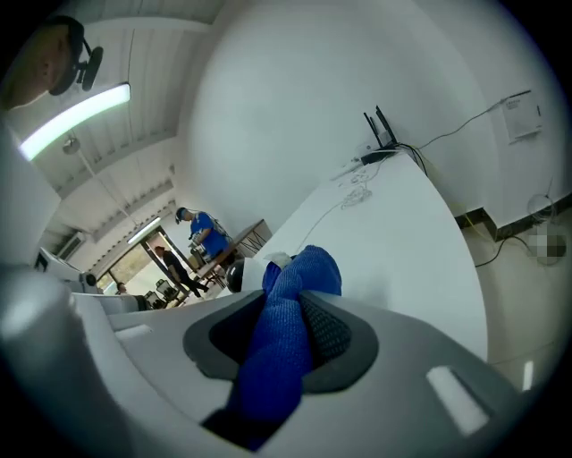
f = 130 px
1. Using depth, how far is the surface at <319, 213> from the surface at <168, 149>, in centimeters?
About 297.2cm, straight-line.
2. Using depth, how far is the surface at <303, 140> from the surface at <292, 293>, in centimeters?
About 105.1cm, straight-line.
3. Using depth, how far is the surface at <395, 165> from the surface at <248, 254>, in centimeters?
About 235.7cm, straight-line.
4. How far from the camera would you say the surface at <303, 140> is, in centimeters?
Maybe 89.2cm.
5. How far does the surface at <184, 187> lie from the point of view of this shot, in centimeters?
The camera is 251.7cm from the surface at <184, 187>.
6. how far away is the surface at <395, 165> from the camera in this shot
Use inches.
That's 14.8in.
